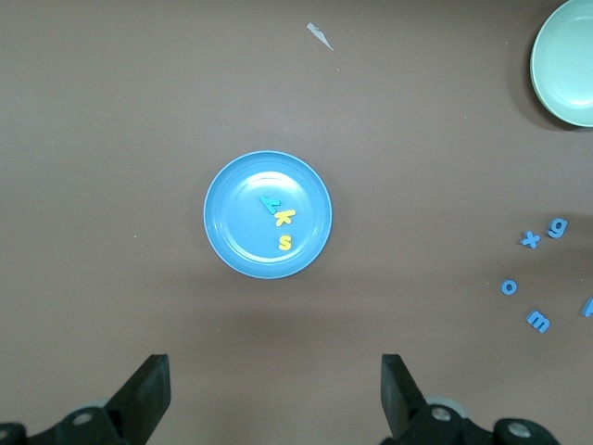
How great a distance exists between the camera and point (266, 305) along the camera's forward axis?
1.943 feet

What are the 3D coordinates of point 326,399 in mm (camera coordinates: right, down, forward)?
(46, 295, 611)

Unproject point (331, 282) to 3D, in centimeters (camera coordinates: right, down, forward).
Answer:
(5.2, 9.2, 59.2)

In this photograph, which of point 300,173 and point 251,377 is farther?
point 251,377

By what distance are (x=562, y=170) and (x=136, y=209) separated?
2.284 feet

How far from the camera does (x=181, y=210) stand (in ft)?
1.88

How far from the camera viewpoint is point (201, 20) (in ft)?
1.78

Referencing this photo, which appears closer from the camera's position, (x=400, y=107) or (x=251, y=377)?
(x=400, y=107)

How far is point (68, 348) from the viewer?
1.932 ft

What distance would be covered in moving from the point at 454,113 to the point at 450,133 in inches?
1.28

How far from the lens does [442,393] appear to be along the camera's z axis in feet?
2.02

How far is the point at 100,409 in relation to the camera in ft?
0.36

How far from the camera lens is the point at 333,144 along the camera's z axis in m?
0.57

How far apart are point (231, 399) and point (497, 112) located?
0.64 metres

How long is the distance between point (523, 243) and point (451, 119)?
240mm

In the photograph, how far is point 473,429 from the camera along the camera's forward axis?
0.339 ft

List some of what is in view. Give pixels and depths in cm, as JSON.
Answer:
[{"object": "blue plate", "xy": [232, 250], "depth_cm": 56.7}, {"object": "pale green plate", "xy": [568, 57], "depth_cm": 56.3}]
